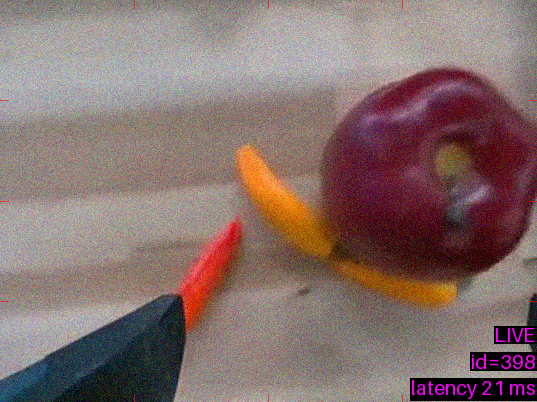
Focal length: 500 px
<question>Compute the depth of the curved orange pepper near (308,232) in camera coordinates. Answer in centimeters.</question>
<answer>19.8cm</answer>
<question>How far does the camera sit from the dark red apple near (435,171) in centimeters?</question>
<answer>13.3cm</answer>
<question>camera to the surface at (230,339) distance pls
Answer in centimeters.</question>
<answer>20.6cm</answer>
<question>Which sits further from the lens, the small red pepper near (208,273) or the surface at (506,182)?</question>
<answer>the small red pepper near (208,273)</answer>
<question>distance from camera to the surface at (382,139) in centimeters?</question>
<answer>13.8cm</answer>
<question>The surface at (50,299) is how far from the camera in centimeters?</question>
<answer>20.6cm</answer>
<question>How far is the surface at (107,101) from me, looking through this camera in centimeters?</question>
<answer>21.2cm</answer>
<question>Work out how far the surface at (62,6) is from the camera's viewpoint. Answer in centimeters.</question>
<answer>21.4cm</answer>
